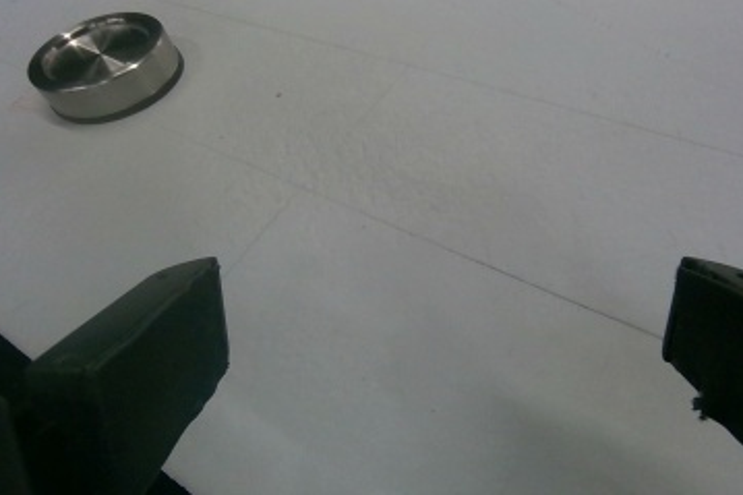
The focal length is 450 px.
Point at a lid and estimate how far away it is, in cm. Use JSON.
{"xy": [108, 67], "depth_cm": 22.9}
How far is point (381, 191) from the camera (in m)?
0.188
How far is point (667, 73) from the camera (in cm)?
21.1
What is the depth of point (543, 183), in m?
0.182
